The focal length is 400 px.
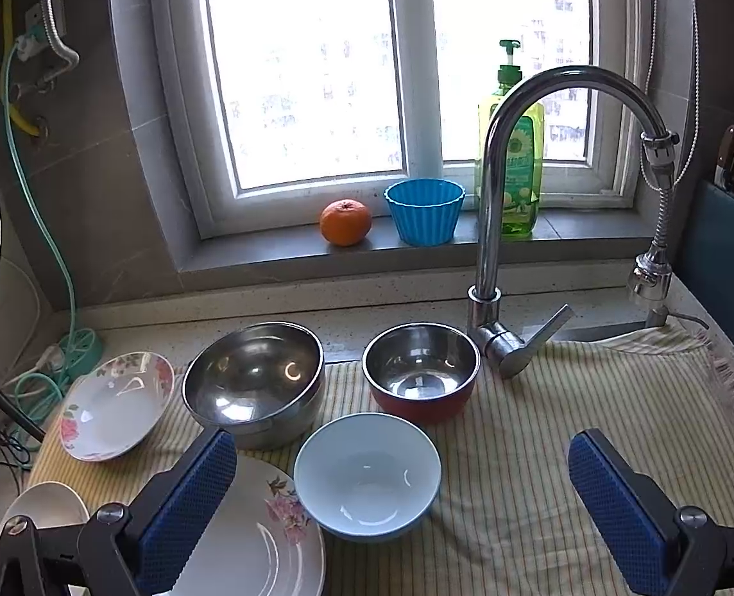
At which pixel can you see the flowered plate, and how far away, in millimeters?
(251, 568), 255 millimeters

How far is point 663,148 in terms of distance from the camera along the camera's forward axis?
10.27 inches

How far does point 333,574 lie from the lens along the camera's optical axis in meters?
0.26

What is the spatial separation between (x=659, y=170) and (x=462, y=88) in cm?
37.7

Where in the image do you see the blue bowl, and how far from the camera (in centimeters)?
[368, 476], 30.1 centimeters

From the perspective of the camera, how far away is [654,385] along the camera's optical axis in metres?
0.35

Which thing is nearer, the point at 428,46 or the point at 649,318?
the point at 649,318

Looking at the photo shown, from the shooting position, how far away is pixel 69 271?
57.5cm

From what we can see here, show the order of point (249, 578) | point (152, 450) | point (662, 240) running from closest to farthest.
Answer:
point (249, 578), point (662, 240), point (152, 450)

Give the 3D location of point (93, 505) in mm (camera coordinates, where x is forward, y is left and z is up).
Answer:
(308, 301, -216)

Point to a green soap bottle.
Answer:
(512, 159)

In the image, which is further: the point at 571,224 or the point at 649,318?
the point at 571,224

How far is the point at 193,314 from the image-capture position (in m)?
0.61

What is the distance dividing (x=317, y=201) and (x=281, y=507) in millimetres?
477

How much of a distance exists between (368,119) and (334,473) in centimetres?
51.9

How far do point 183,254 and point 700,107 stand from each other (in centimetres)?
84.0

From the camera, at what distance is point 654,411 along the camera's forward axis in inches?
12.75

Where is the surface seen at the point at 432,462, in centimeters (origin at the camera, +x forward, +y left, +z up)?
(27.8, -4.8, -12.4)

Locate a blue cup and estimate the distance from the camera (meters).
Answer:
(424,210), 0.505 meters

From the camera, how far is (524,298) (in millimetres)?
562

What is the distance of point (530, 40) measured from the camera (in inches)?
20.04

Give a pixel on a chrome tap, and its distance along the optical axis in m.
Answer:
[491,228], 0.364 m
